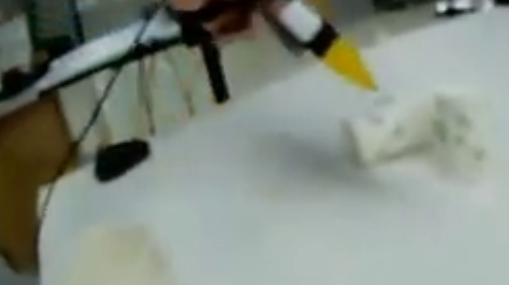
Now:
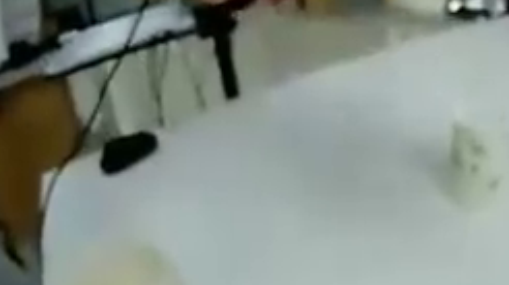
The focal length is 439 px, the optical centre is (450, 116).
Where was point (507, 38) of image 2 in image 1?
[494, 26]
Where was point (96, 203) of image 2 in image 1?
[91, 208]
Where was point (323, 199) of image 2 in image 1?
[314, 187]
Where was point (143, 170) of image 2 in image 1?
[137, 175]
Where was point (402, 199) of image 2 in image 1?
[392, 181]
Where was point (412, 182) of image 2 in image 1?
[402, 165]
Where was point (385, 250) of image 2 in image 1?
[377, 230]
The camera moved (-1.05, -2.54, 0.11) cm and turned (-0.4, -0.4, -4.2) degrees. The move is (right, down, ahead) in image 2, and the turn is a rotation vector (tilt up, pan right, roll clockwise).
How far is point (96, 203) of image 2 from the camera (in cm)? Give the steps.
Match in image 1: (91, 208)
Lens distortion: too large to triangulate
Depth ≈ 39.4 cm
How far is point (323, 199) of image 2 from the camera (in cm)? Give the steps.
Match in image 1: (314, 187)
Lens distortion: too large to triangulate
Depth ≈ 42.7 cm
